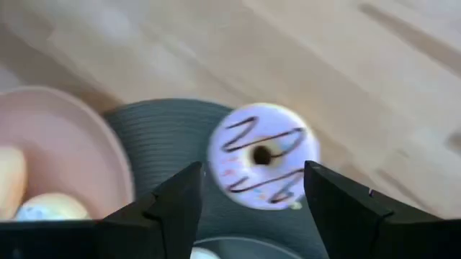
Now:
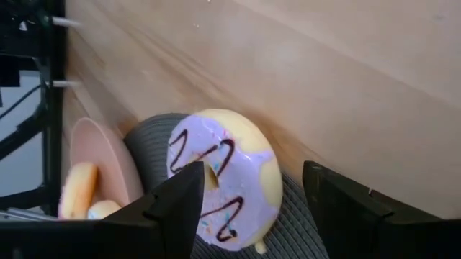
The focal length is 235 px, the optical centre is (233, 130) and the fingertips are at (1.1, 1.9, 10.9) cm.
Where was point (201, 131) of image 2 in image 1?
[275, 119]
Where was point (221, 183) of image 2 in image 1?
[287, 159]
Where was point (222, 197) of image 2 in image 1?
[284, 169]
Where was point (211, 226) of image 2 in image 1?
[266, 192]
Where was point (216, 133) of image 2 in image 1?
[290, 122]
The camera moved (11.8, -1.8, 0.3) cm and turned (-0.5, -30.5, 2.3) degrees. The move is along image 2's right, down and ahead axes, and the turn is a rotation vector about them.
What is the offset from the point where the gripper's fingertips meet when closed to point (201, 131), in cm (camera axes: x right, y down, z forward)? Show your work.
Same point in image 1: (275, 119)
Lens distortion: small
With the camera's turn undone = (275, 119) rotated by (0.5, 30.5, -2.3) degrees = (434, 108)
Shift in x = 434 − 201 = 233 px
Pixels from centre = 434 − 233 = 201 px
Depth = (focal length × move right − pixels from centre × move ahead) ÷ shift = (235 × 11.8 − 201 × 0.3) ÷ 233 = (2773 − 60.3) ÷ 233 = 2712.7 ÷ 233 = 11.6 cm
Right of the camera = (x − centre x) × depth ÷ focal length = (201 − 233) × 11.6 ÷ 235 = -1.6 cm
Down from the camera = (y − centre y) × depth ÷ focal length = (131 − 130) × 11.6 ÷ 235 = 0.0 cm
From the fingertips = (right, down, depth) − fingertips = (-1.6, 0.0, 11.6) − (1.1, 1.9, 10.9) = (-2.7, -1.9, 0.7) cm
Between the fingers? maybe
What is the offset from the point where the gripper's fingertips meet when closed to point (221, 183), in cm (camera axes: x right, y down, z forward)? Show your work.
Same point in image 1: (287, 159)
Lens distortion: small
With the camera's turn undone = (287, 159) rotated by (0.5, 30.5, -2.3) degrees = (457, 160)
Shift in x = 457 − 221 = 236 px
Pixels from centre = 457 − 233 = 224 px
Depth = (focal length × move right − pixels from centre × move ahead) ÷ shift = (235 × 11.8 − 224 × 0.3) ÷ 236 = (2773 − 67.2) ÷ 236 = 2705.8 ÷ 236 = 11.5 cm
Right of the camera = (x − centre x) × depth ÷ focal length = (221 − 233) × 11.5 ÷ 235 = -0.6 cm
Down from the camera = (y − centre y) × depth ÷ focal length = (183 − 130) × 11.5 ÷ 235 = 2.6 cm
From the fingertips = (right, down, depth) − fingertips = (-0.6, 2.6, 11.5) − (1.1, 1.9, 10.9) = (-1.7, 0.7, 0.6) cm
Between the fingers? yes
